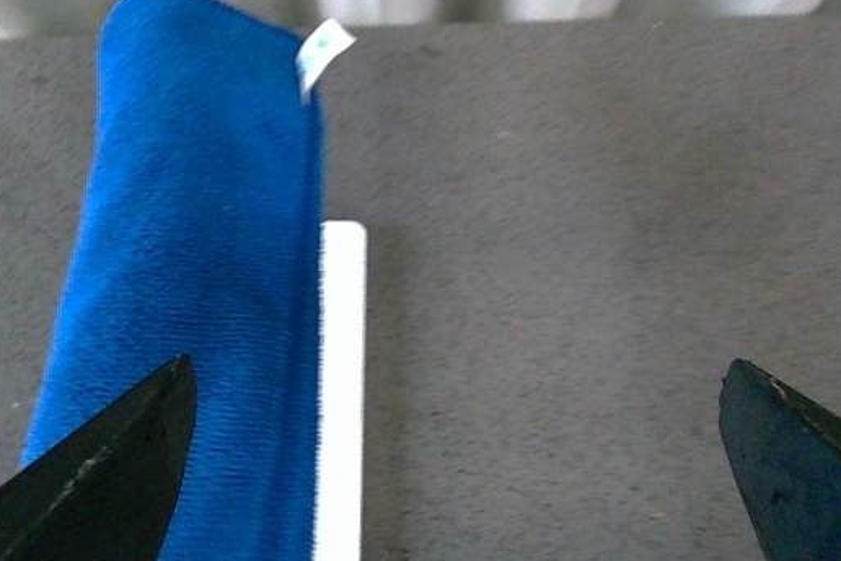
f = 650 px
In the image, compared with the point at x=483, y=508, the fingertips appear higher.
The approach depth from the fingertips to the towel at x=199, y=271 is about 119 millimetres.
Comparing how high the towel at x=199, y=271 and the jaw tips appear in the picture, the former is higher.
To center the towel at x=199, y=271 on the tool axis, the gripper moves 77 millimetres left and 54 millimetres down.
